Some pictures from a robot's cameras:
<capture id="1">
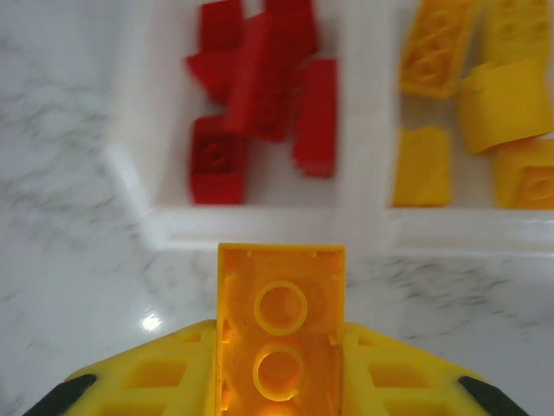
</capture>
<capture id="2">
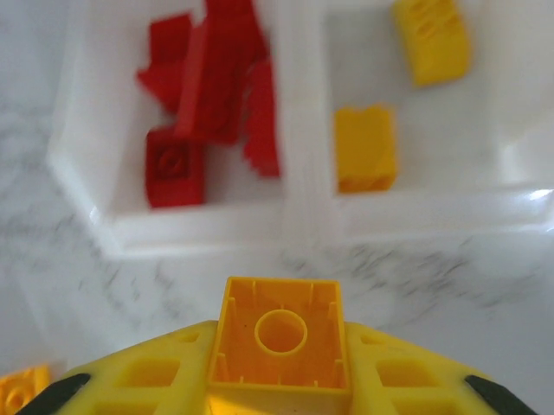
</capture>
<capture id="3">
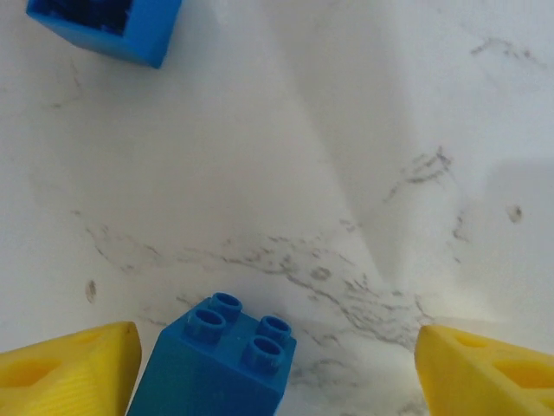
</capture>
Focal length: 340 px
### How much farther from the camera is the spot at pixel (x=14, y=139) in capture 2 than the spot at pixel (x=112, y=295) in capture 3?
15.1 centimeters

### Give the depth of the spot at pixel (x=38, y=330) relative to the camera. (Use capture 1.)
23.2 centimeters

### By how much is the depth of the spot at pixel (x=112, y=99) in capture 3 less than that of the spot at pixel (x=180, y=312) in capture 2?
9.4 centimeters

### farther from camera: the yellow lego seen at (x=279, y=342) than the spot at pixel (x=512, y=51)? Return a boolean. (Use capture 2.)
False

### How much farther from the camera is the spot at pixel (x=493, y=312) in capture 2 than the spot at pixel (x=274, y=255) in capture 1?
9.7 centimeters

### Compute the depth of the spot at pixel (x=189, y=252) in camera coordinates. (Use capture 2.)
18.6 centimeters

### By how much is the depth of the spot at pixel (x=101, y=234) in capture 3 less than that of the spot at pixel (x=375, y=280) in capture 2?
7.9 centimeters

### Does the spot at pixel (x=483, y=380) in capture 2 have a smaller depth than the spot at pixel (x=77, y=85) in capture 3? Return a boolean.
True

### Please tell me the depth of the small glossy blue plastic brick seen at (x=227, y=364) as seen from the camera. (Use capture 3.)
7.5 centimeters

